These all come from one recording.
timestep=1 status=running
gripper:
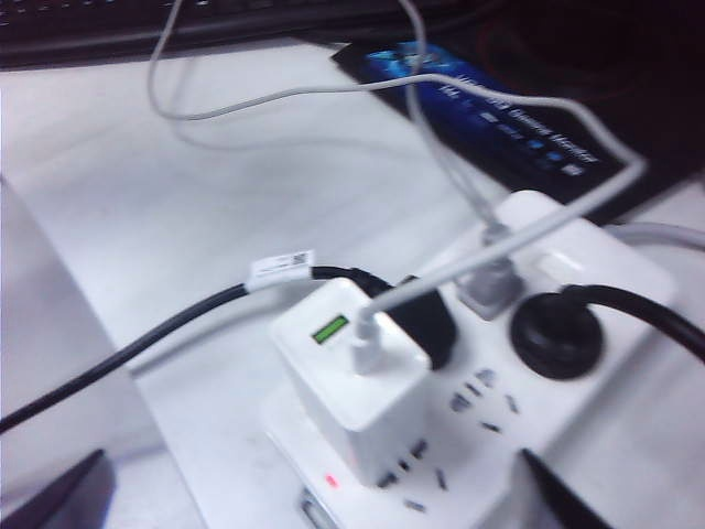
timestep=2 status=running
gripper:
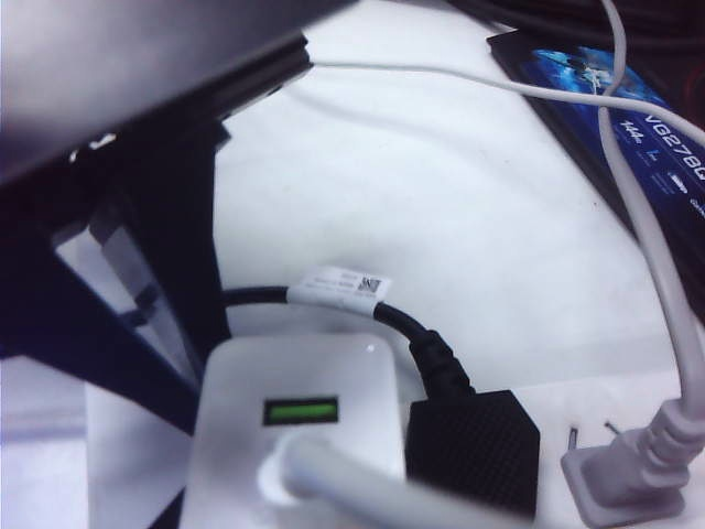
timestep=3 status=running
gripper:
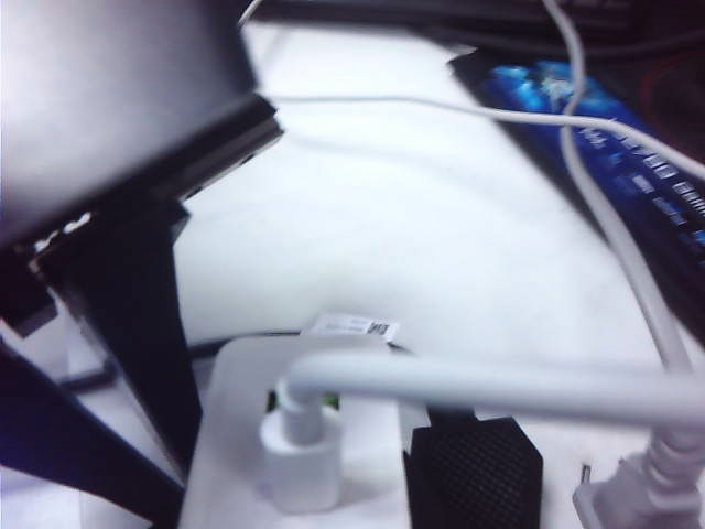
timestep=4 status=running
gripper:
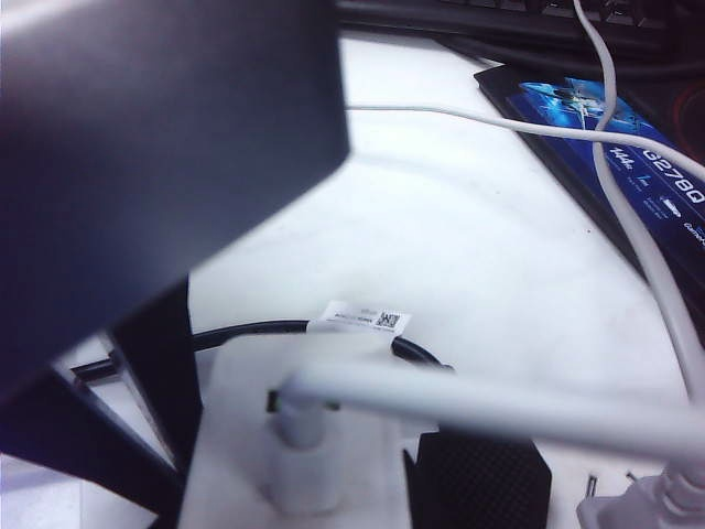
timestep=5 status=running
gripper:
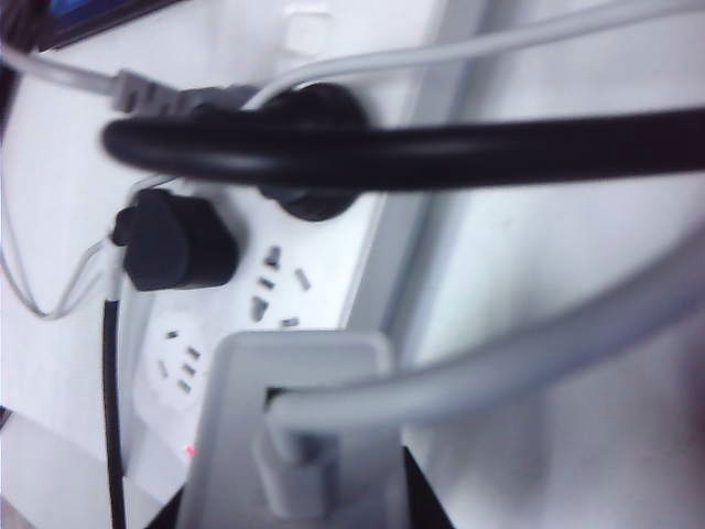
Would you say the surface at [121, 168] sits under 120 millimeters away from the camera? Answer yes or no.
no
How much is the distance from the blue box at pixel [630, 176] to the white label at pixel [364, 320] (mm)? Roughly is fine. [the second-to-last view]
around 150 millimeters
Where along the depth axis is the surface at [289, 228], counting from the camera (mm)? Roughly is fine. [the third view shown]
around 243 millimeters
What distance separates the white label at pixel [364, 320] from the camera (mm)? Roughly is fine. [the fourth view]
around 191 millimeters
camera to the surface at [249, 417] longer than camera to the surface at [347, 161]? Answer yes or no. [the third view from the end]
no
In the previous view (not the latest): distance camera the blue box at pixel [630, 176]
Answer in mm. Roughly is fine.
around 239 millimeters
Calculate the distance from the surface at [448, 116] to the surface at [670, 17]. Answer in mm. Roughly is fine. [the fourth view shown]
around 147 millimeters
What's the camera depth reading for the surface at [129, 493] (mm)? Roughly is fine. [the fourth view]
around 115 millimeters
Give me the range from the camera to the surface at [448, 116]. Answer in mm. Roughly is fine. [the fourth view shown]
around 295 millimeters
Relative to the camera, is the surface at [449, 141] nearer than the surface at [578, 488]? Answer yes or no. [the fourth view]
no
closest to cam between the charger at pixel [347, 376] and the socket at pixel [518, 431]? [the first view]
the charger
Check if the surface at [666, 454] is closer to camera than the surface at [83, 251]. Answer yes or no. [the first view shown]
yes
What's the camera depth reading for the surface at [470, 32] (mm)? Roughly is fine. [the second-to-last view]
around 312 millimeters
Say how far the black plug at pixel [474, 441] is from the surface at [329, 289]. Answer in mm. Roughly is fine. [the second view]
around 74 millimeters
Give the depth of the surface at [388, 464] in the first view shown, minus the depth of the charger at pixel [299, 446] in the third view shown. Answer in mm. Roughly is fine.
107 millimeters
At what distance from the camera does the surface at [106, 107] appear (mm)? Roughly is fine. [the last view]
around 280 millimeters
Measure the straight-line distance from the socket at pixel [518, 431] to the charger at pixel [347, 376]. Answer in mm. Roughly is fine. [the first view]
around 95 millimeters
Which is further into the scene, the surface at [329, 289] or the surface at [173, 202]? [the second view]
the surface at [329, 289]
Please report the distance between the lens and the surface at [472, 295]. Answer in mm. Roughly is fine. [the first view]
around 228 millimeters
